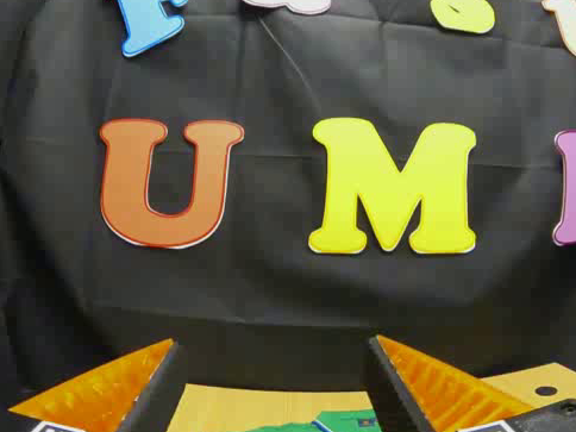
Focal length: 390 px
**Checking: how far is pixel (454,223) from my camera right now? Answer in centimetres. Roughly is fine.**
75 centimetres

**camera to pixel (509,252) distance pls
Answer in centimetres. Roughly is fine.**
74 centimetres

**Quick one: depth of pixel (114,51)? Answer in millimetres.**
811 millimetres

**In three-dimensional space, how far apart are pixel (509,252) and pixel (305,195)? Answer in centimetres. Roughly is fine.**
48 centimetres

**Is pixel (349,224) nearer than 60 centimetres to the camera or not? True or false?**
False

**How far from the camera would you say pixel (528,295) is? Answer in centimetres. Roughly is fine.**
74 centimetres

